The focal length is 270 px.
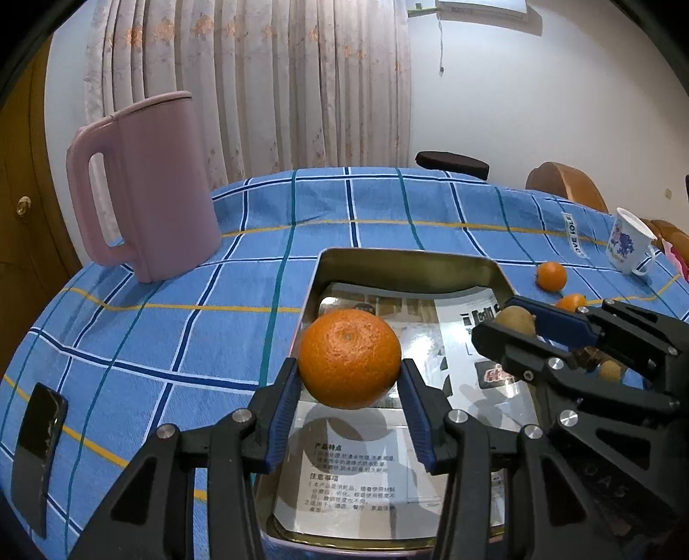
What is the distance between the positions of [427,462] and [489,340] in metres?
0.069

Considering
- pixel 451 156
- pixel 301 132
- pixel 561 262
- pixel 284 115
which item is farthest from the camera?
pixel 451 156

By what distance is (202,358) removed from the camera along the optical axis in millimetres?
178

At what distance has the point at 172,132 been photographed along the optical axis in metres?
0.193

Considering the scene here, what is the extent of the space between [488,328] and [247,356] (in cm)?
16.0

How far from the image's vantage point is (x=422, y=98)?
1930 millimetres

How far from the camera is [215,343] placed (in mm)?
190

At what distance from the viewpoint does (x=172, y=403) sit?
5.71 inches

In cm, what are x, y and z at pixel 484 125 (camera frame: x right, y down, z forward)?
(127.5, -159.4, 183.2)

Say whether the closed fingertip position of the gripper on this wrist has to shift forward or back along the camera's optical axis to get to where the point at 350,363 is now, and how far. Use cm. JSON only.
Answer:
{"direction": "back", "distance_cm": 3.0}

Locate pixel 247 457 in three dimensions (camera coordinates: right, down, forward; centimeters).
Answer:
(-2.9, 4.6, 6.2)

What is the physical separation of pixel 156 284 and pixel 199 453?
27.1cm

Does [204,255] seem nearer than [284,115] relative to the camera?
Yes

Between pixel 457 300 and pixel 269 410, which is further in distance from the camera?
pixel 457 300

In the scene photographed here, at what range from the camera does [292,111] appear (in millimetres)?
1056

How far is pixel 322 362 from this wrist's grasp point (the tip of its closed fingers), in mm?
31

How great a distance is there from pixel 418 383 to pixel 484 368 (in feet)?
0.331

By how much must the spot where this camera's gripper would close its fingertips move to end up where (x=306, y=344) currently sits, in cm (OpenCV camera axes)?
(-1.7, -1.4, -2.1)

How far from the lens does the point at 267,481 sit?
0.102m

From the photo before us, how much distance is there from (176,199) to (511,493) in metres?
0.344

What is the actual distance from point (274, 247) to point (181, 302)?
0.414 ft

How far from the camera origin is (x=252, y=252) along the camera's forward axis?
0.299 metres

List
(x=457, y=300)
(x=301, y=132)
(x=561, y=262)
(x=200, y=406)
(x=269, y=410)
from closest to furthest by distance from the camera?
(x=269, y=410) < (x=200, y=406) < (x=457, y=300) < (x=561, y=262) < (x=301, y=132)

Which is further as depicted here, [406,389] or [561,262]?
[561,262]

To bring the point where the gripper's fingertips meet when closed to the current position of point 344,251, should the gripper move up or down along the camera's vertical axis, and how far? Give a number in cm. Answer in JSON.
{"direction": "up", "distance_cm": 7.1}

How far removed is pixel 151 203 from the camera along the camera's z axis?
21.5 cm

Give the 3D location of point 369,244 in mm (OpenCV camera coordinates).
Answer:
(26, -61, 307)
